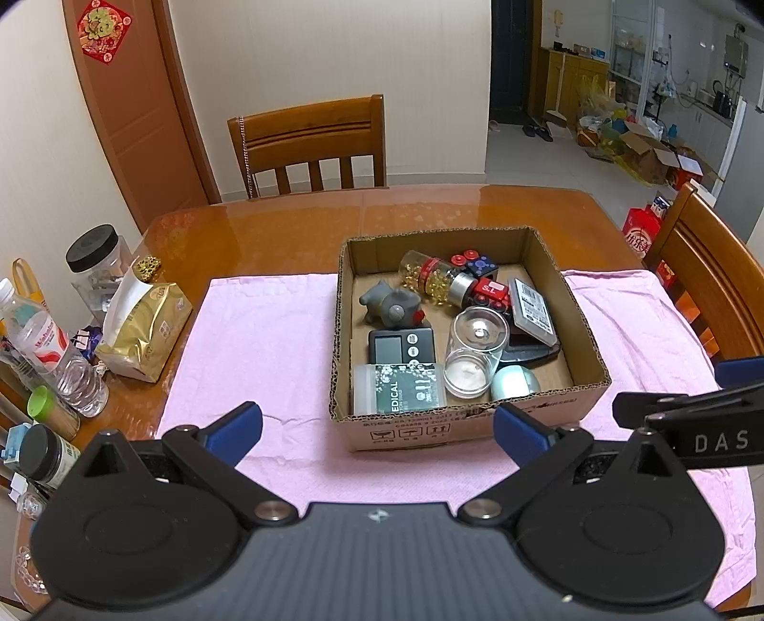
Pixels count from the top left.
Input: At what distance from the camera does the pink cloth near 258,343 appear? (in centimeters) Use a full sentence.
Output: The camera is separated from the pink cloth near 258,343 by 42.0 centimeters.
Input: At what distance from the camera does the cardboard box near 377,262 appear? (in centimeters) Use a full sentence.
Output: The camera is separated from the cardboard box near 377,262 by 45.5 centimeters.
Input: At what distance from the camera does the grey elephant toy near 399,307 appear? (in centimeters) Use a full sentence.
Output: The camera is separated from the grey elephant toy near 399,307 by 36.1 centimeters.
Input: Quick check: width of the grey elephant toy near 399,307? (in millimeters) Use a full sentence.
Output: The true width of the grey elephant toy near 399,307 is 42 millimeters.
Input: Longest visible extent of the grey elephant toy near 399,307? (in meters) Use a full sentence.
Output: The longest side of the grey elephant toy near 399,307 is approximately 0.074 meters.
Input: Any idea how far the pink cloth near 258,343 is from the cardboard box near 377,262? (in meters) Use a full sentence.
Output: The Euclidean distance from the pink cloth near 258,343 to the cardboard box near 377,262 measures 0.183 meters.
